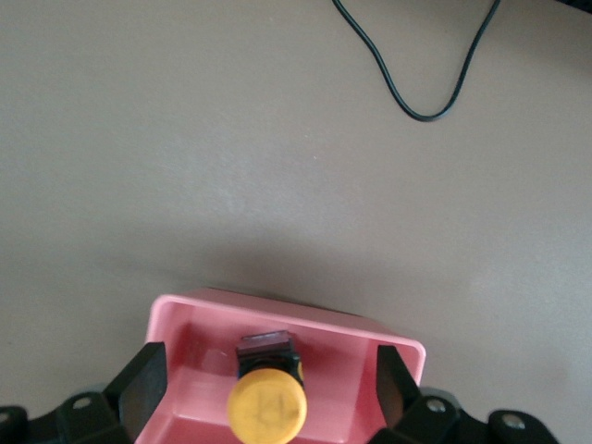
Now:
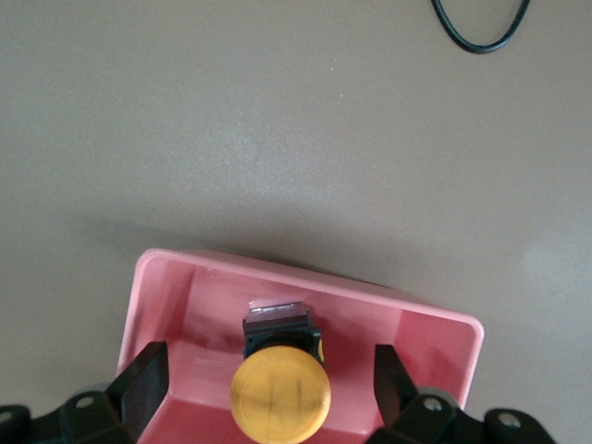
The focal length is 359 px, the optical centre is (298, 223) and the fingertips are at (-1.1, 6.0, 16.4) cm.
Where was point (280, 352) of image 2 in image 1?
[266, 373]
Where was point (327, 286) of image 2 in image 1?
[306, 320]
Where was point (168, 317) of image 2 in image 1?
[175, 348]
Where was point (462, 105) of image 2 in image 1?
[414, 163]
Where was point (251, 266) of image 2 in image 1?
[244, 306]
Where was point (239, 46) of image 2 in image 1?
[229, 119]
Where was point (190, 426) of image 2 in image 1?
[192, 440]
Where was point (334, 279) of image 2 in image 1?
[312, 313]
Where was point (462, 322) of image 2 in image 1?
[410, 346]
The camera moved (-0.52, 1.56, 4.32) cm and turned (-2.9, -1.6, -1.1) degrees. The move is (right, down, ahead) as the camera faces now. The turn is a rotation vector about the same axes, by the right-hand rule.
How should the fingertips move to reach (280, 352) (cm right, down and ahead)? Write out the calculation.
Match in image 1: (266, 373)
Lens distortion: small
Corrected for the turn = (266, 373) rotated by (2.9, 1.6, 1.1) degrees = (274, 351)
Parallax in x = 274 - 280 = -6 px, too small to triangulate
Depth ≈ 13.8 cm
Right of the camera = (x - centre x) * depth / focal length = (280 - 298) * 13.8 / 359 = -0.7 cm
Down from the camera = (y - centre y) * depth / focal length = (352 - 223) * 13.8 / 359 = 5.0 cm
From the fingertips = (right, down, depth) - fingertips = (-0.7, 5.0, 13.8) - (-1.1, 6.0, 16.4) = (0.4, -1.0, -2.6) cm
Between the fingers? maybe
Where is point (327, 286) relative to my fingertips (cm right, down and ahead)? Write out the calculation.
Match in image 1: (306, 320)
Lens distortion: small
Corrected for the turn = (306, 320) rotated by (2.9, 1.6, 1.1) degrees = (314, 301)
Parallax in y = 301 - 286 = 15 px
Pixels from centre = 301 - 223 = 78 px
Depth = (focal length * move down - pixels from centre * move ahead) / parallax = (359 * 1.56 - 78 * 4.32) / 15 = (560.04 - 336.96) / 15 = 223.08 / 15 = 14.9 cm
Right of the camera = (x - centre x) * depth / focal length = (327 - 298) * 14.9 / 359 = 1.2 cm
Down from the camera = (y - centre y) * depth / focal length = (286 - 223) * 14.9 / 359 = 2.6 cm
From the fingertips = (right, down, depth) - fingertips = (1.2, 2.6, 14.9) - (-1.1, 6.0, 16.4) = (2.3, -3.4, -1.5) cm
Between the fingers? no
